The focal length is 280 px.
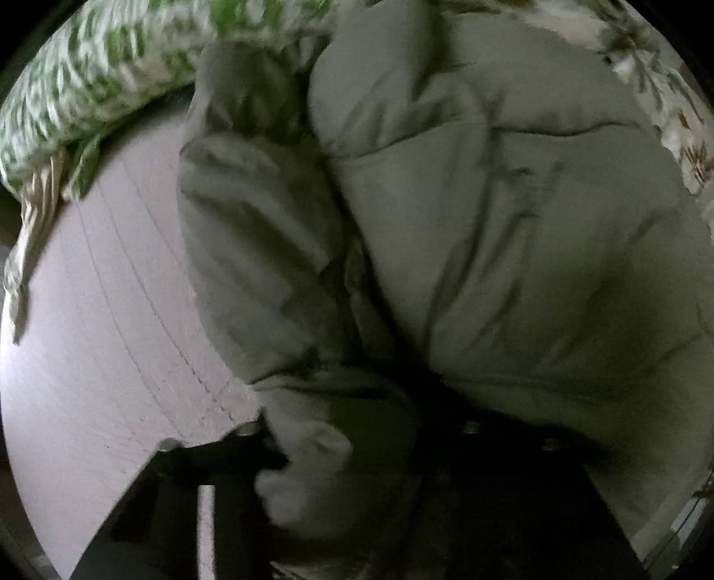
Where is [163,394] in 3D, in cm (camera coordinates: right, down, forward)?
(-11.8, 5.4, 13.2)

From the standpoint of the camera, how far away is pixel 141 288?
148mm

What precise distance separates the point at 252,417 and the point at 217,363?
36 mm

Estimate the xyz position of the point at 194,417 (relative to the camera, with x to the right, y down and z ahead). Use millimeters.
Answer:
(-94, 65, 130)

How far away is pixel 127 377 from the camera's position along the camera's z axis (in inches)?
5.17

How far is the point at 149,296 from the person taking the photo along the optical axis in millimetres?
147

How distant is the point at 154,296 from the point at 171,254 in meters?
0.031

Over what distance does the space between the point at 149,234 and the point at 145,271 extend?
3.0 centimetres

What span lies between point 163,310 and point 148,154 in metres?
0.164

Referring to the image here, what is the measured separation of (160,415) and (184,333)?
0.056m

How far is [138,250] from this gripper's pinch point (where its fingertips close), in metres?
0.179

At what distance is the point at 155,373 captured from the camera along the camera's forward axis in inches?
5.30

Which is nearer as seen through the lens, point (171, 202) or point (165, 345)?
point (165, 345)

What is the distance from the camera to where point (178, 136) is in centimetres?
17.8

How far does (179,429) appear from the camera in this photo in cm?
12.7

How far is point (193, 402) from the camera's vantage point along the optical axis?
133 mm

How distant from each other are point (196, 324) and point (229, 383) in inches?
1.64

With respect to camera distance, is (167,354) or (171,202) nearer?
(167,354)

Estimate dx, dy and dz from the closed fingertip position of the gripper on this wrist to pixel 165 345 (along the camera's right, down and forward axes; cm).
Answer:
(-11.8, -1.0, 1.0)

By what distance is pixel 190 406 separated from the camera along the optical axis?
0.433ft

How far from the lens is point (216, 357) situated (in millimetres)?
141

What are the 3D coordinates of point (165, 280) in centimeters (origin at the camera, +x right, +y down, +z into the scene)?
(-12.7, -1.7, 15.1)
